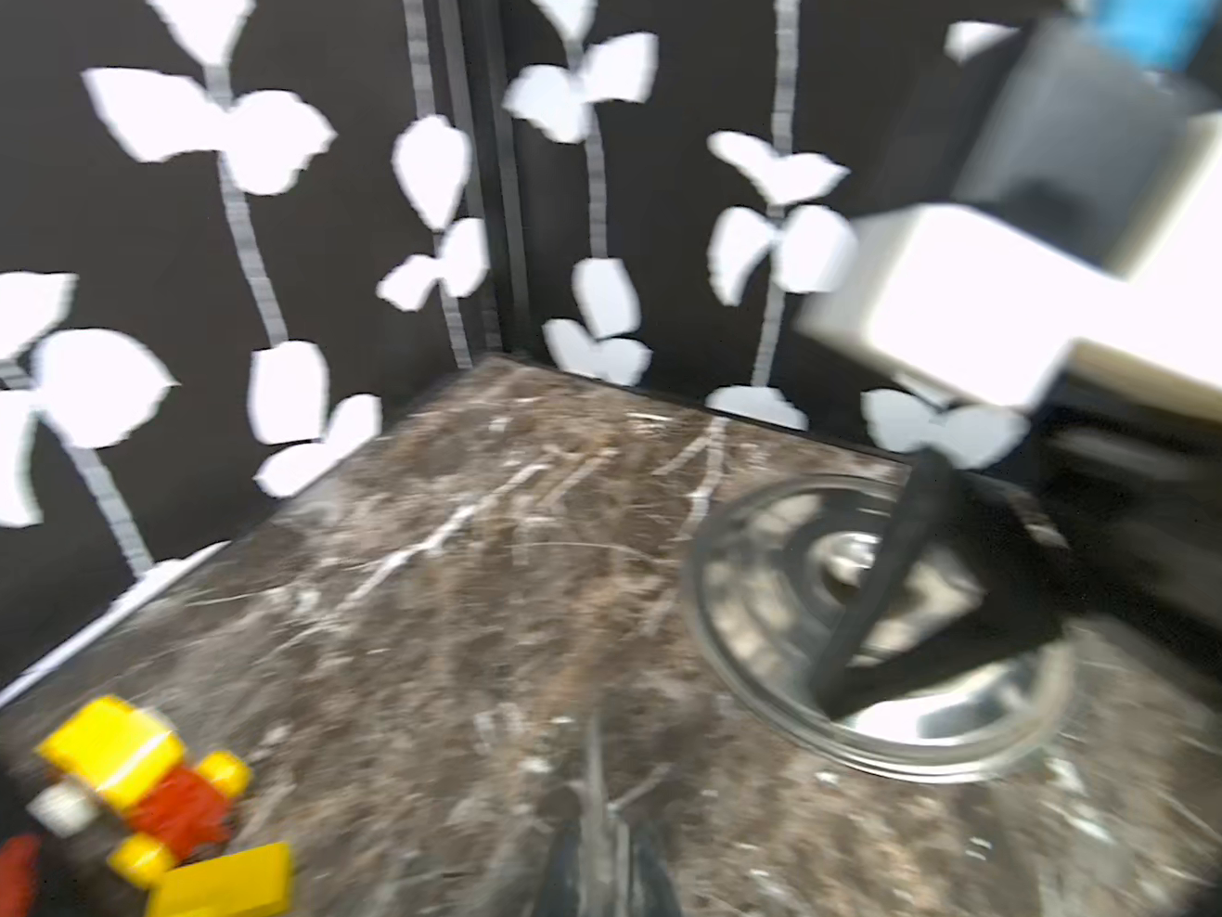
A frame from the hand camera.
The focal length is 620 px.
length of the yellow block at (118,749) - 5.4 cm
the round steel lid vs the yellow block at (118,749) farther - The round steel lid
